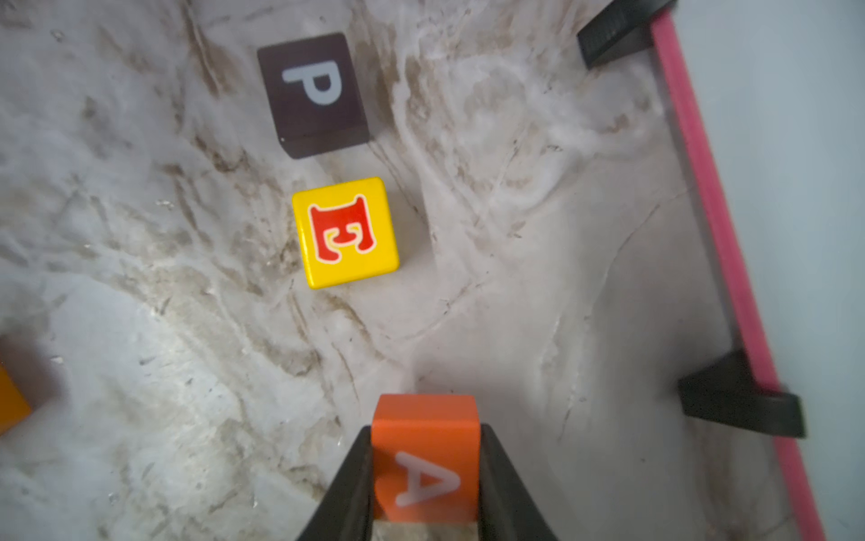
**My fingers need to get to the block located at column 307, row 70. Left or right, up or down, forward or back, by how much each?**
Roughly 4.0 centimetres left, 9.8 centimetres up and 5.3 centimetres forward.

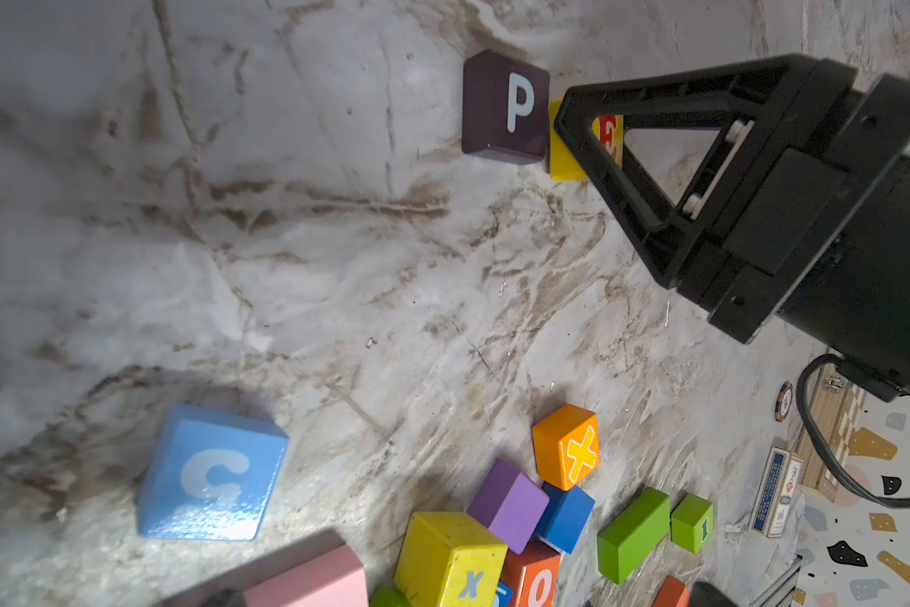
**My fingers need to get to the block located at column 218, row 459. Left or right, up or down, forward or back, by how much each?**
Roughly 6.7 centimetres left, 1.1 centimetres up and 3.2 centimetres forward.

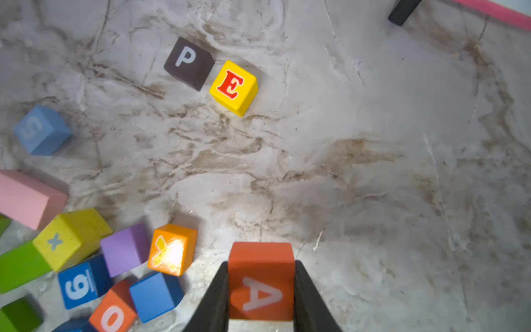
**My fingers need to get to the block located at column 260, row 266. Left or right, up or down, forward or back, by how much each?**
Roughly 0.1 centimetres left, 1.6 centimetres up and 0.9 centimetres back.

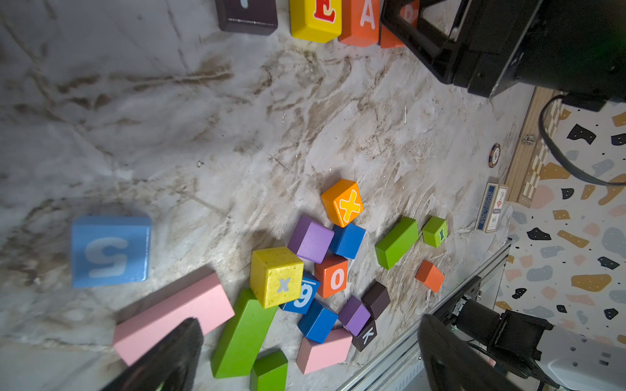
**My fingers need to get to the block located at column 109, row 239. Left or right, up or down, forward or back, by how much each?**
Roughly 9.8 centimetres left, 2.4 centimetres up and 2.6 centimetres forward.

